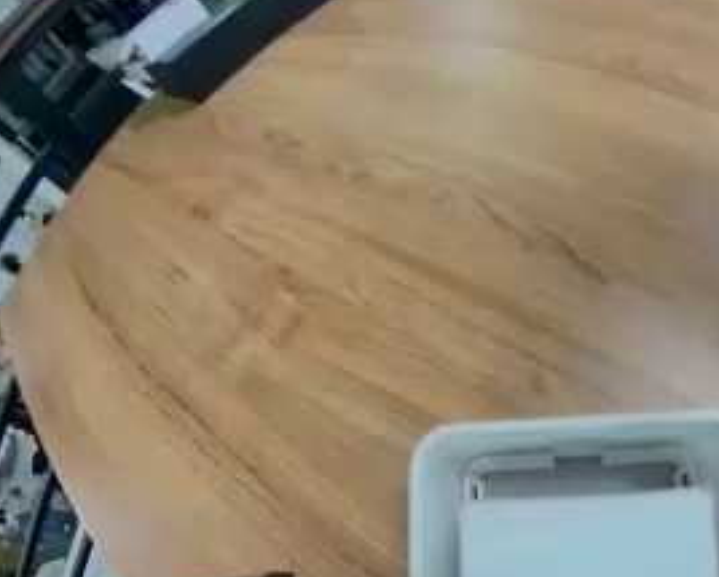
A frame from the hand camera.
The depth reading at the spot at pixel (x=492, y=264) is 24.3 centimeters.
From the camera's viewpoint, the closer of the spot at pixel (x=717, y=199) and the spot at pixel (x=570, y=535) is the spot at pixel (x=570, y=535).
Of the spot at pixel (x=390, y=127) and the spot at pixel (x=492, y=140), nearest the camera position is the spot at pixel (x=492, y=140).
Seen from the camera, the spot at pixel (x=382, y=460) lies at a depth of 21.5 centimeters.
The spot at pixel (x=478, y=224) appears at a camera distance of 26.2 centimeters.
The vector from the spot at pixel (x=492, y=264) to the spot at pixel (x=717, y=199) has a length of 15.9 centimeters.
